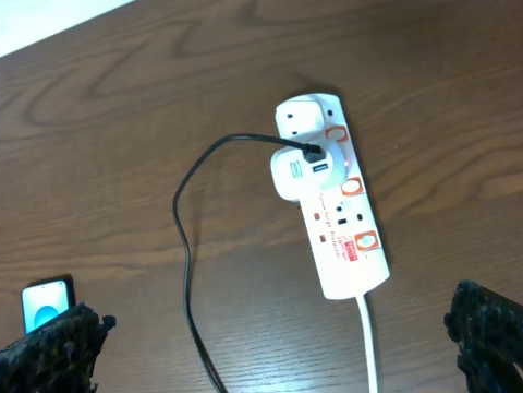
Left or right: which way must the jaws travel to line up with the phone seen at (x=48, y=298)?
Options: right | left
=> left
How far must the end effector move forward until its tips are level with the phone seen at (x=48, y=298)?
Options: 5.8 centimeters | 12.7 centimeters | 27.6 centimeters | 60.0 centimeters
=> 27.6 centimeters
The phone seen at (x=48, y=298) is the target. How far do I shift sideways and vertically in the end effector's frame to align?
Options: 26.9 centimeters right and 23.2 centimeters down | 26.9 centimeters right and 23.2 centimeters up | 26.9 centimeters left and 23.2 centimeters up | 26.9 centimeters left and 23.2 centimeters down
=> 26.9 centimeters left and 23.2 centimeters down
